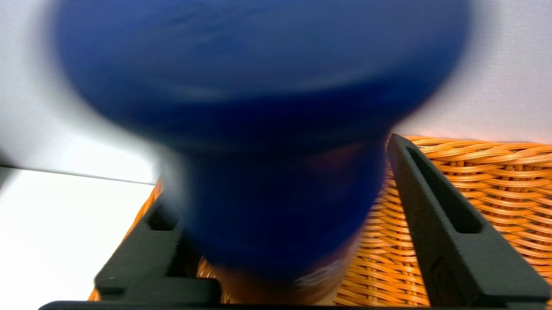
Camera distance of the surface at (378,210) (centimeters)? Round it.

Roughly 18 centimeters from the viewpoint.

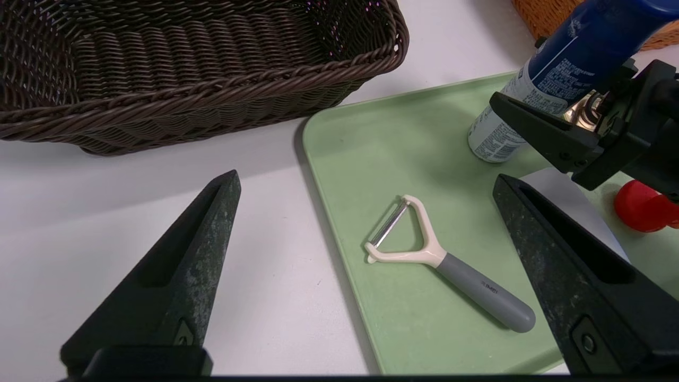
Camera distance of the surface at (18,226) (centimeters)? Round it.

Roughly 26 centimeters from the viewpoint.

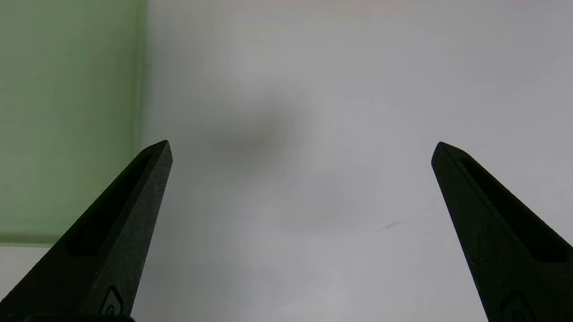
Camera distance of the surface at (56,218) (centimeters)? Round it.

Roughly 25 centimeters from the viewpoint.

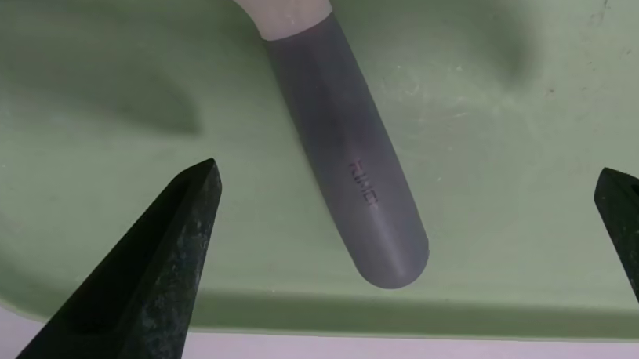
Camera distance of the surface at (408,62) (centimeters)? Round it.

Roughly 13 centimeters from the viewpoint.

